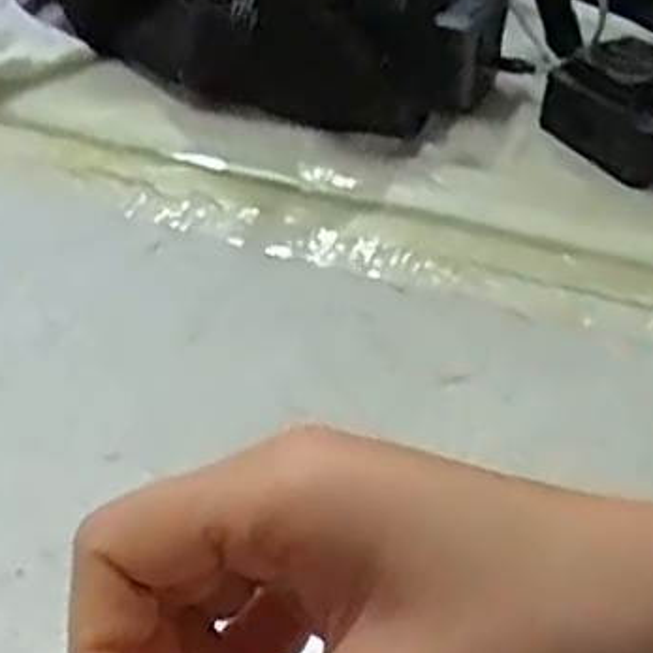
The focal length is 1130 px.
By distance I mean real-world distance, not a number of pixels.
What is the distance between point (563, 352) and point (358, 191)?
13.9 cm

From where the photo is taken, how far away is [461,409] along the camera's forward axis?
447 mm

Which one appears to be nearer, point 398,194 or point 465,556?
point 465,556

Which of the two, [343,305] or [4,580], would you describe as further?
[343,305]

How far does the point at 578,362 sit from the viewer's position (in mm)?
470

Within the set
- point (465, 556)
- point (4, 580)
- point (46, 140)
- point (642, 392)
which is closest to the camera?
point (465, 556)

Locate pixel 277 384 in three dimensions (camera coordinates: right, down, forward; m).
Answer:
(-0.020, 0.024, 0.456)

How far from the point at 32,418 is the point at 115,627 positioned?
0.230 meters

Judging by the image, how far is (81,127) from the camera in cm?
59.8

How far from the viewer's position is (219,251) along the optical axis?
51.2 cm

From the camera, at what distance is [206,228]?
522mm

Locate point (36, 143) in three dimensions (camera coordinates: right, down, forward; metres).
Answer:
(-0.146, -0.091, 0.581)

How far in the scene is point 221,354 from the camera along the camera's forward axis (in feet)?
1.538

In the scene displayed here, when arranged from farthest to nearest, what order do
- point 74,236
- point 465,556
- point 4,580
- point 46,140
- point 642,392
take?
1. point 46,140
2. point 74,236
3. point 642,392
4. point 4,580
5. point 465,556

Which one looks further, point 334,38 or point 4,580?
point 334,38

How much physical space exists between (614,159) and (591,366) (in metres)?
0.156

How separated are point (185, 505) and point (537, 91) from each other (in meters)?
0.455

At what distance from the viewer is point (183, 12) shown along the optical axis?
0.635 metres

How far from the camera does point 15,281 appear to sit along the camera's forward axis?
502 mm

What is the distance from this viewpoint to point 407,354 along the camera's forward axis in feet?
1.548

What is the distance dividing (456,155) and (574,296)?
126 mm

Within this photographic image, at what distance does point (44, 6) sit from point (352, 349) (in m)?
0.337

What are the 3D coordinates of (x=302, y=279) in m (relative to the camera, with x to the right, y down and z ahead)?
(-0.011, -0.020, 0.498)
